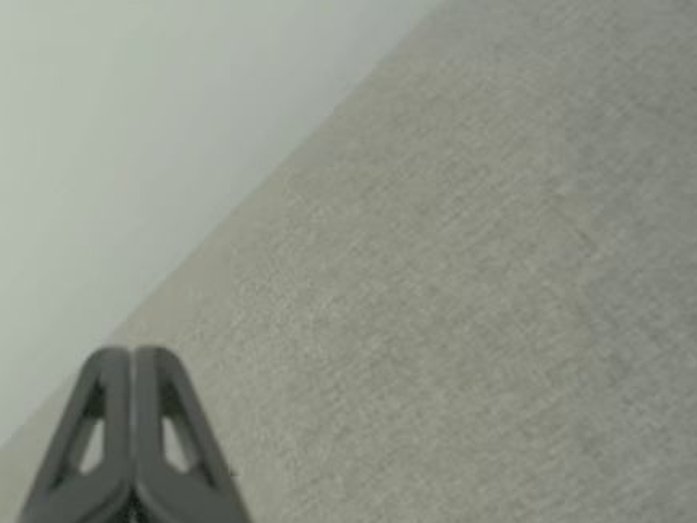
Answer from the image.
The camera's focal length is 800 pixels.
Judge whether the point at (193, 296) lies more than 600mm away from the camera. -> No
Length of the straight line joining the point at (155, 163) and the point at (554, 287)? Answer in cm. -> 44.3cm
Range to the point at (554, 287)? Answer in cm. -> 24.8cm
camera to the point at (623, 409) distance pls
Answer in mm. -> 211mm
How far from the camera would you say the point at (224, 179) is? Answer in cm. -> 64.9cm
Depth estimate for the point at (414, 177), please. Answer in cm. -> 33.6cm
